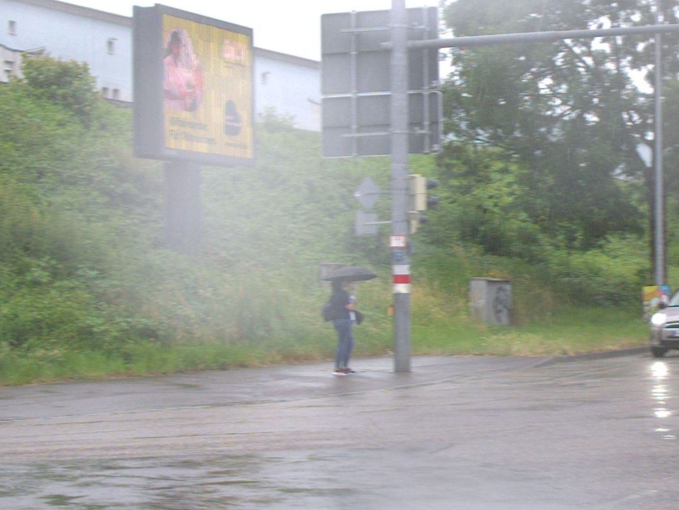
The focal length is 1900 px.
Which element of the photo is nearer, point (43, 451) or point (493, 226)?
point (43, 451)

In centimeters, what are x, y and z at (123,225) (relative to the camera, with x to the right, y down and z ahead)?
(-402, -55, 3545)

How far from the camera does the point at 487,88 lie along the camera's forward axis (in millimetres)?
45906

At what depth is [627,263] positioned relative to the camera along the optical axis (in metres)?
58.2

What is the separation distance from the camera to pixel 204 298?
32518 millimetres

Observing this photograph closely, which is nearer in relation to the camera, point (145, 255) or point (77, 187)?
point (145, 255)

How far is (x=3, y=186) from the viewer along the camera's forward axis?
108 ft

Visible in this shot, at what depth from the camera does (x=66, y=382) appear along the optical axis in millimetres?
27801

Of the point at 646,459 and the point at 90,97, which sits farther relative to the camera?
the point at 90,97

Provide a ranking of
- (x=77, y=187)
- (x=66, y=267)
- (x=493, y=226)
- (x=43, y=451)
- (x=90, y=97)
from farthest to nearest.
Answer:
(x=493, y=226) → (x=90, y=97) → (x=77, y=187) → (x=66, y=267) → (x=43, y=451)

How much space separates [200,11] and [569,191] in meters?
15.8

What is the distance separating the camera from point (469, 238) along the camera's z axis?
53.6 m

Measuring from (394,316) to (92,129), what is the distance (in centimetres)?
919

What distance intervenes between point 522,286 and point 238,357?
15.4m

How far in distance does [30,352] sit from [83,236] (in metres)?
4.26

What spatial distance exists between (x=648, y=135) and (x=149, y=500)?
38.5 m

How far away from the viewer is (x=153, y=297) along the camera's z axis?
31.2m

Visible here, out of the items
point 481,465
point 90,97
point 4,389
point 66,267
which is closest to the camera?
point 481,465

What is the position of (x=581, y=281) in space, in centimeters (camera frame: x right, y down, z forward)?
(647, 70, 5055)

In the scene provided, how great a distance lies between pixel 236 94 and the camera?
37.1 m

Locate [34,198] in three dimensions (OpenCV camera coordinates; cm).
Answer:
(-530, -97, 3313)

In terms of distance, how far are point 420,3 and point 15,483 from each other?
18899mm

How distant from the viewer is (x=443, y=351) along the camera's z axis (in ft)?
116
